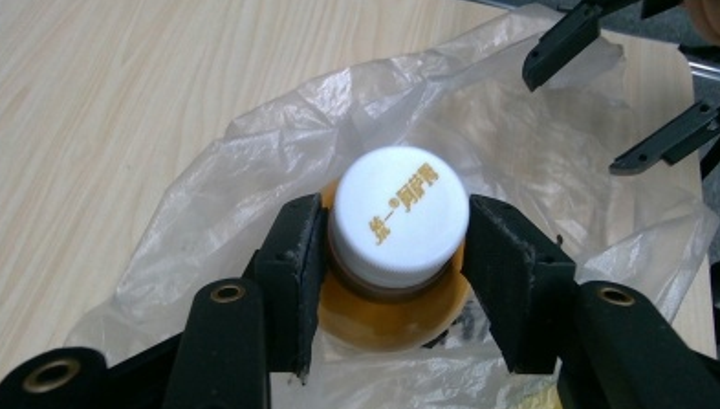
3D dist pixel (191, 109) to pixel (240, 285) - 25.1 centimeters
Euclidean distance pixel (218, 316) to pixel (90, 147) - 27.2 centimeters
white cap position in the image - (398, 217)
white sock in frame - no
